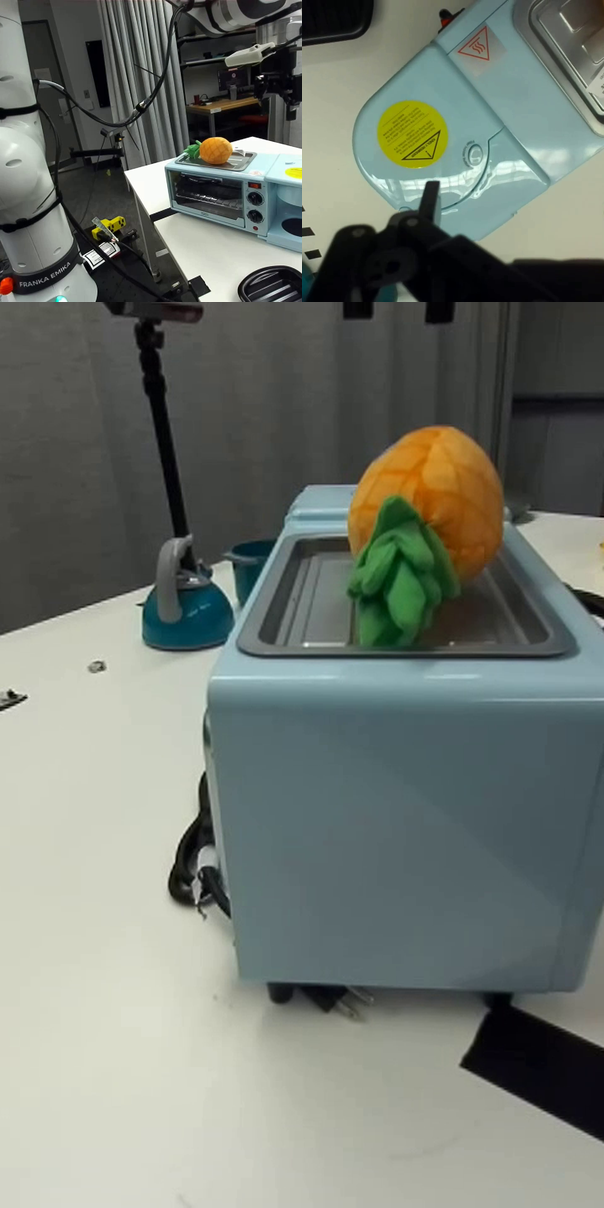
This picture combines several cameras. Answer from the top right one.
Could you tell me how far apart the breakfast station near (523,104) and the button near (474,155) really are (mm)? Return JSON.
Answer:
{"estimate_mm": 65}
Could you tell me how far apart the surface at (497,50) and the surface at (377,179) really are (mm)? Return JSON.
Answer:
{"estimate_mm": 166}
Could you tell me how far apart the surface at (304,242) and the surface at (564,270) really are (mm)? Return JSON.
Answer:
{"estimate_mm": 584}
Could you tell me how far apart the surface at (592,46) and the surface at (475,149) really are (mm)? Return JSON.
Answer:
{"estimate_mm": 138}
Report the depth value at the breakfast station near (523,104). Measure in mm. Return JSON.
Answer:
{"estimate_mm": 280}
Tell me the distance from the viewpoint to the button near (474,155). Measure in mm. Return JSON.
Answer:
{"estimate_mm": 292}
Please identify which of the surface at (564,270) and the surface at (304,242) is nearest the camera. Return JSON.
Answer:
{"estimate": "surface at (564,270)"}
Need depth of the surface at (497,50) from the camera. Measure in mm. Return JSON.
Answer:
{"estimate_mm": 264}
